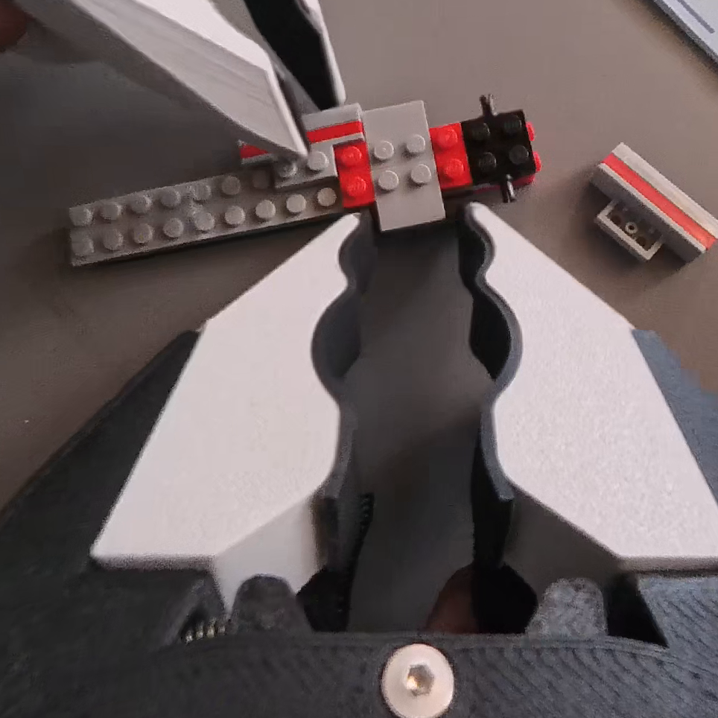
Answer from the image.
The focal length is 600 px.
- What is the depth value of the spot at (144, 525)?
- 7.3 centimeters
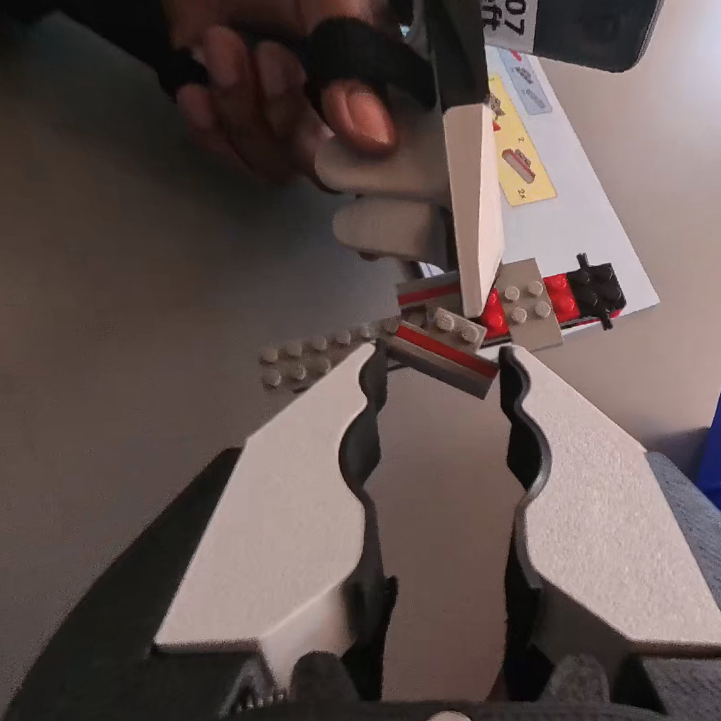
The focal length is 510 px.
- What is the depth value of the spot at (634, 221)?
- 27.9 centimeters
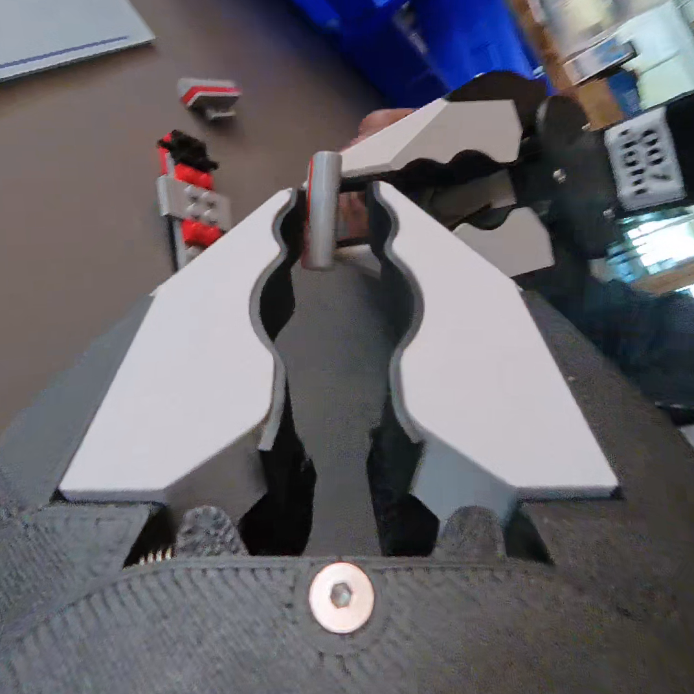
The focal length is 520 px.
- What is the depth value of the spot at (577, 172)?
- 21.5 centimeters
